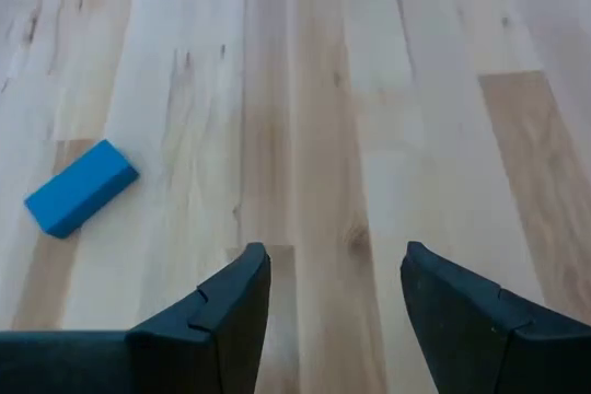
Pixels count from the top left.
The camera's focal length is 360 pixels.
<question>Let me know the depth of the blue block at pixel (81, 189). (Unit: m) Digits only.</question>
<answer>0.211</answer>
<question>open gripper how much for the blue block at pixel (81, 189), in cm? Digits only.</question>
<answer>3.3</answer>
